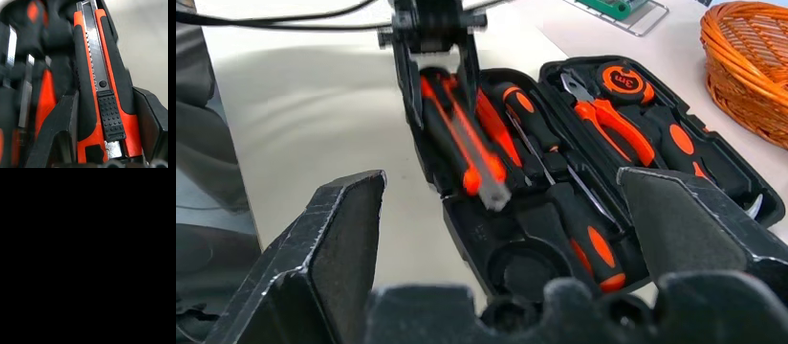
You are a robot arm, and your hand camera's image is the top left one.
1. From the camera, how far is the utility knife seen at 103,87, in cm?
Around 10.1cm
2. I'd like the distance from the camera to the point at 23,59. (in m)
Around 0.146m
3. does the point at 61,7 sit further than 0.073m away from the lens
Yes
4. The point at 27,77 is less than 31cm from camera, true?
Yes
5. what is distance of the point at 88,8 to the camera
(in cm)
Around 14.4cm
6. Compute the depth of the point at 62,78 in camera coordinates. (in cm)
Around 12.6cm
